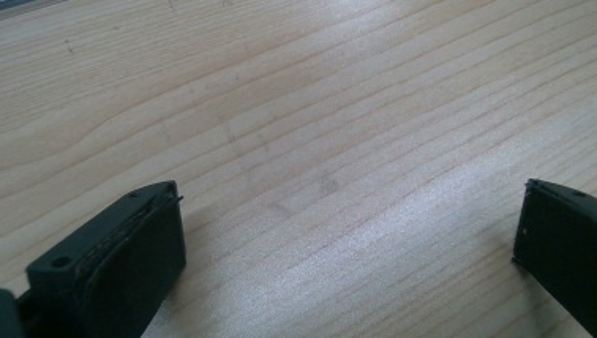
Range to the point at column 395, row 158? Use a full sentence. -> Seen from the camera, the point at column 395, row 158 lies at a depth of 10.9 cm.
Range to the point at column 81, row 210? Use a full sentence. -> Seen from the camera, the point at column 81, row 210 lies at a depth of 10.6 cm.
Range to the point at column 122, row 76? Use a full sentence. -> Seen from the camera, the point at column 122, row 76 lies at a depth of 13.0 cm.
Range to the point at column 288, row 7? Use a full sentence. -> Seen from the camera, the point at column 288, row 7 lies at a depth of 14.4 cm.
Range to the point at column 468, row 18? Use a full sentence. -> Seen from the camera, the point at column 468, row 18 lies at a depth of 13.7 cm.
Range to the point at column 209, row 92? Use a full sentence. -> Seen from the camera, the point at column 209, row 92 lies at a depth of 12.5 cm.
